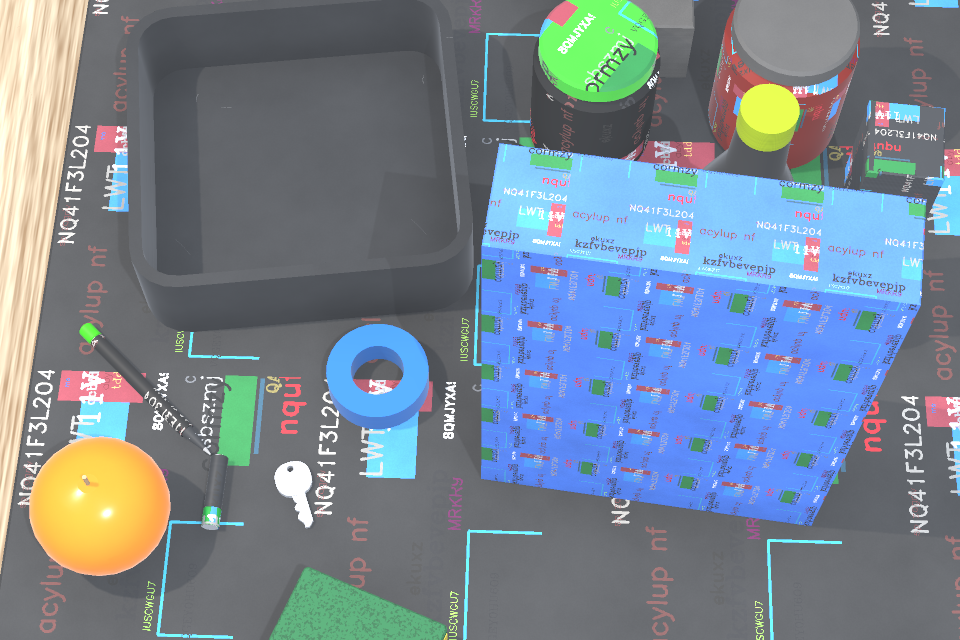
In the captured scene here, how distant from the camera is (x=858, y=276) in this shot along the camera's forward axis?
0.80m

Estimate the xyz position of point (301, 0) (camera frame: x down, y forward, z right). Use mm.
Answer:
(-203, 1150, -114)

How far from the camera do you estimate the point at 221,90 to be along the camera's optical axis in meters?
1.19

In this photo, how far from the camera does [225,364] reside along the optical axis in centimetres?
110.7

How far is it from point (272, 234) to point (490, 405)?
241 mm

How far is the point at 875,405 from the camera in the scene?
1.09 metres

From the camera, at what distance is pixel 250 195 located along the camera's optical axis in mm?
1155

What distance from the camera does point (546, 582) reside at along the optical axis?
1.05 meters

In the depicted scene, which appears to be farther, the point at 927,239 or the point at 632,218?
the point at 927,239

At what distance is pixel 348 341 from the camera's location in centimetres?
109.3

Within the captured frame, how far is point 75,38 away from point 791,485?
1302mm

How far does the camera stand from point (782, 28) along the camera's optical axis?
42.53 inches

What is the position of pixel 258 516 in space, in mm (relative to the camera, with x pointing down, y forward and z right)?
(116, 1064, -130)

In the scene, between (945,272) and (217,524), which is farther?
(945,272)

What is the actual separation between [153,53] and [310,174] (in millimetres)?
128

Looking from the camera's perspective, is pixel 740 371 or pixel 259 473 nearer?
pixel 740 371

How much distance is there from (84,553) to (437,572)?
0.20m
